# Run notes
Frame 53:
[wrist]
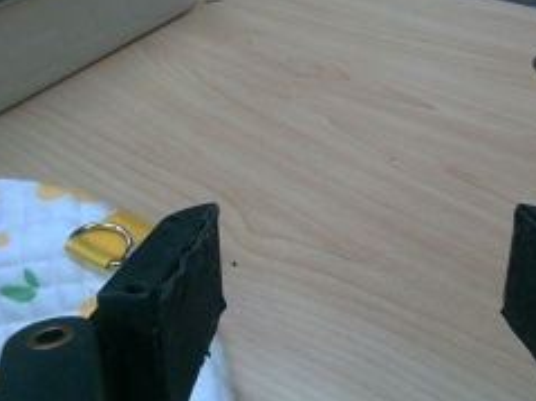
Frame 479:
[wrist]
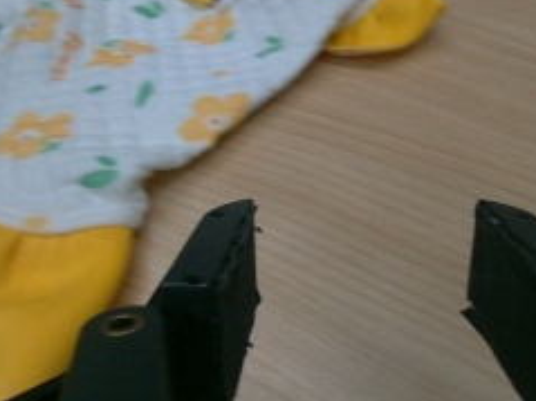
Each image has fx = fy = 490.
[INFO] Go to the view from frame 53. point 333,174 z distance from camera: 11.8 inches
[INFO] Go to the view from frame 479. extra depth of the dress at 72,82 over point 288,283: 2.5 inches
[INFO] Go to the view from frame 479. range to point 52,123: 7.9 inches
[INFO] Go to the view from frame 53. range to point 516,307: 3.7 inches
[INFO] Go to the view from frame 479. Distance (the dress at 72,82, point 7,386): 5.4 inches
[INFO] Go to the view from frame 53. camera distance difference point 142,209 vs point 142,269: 8.7 inches
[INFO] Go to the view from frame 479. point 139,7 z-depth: 10.3 inches
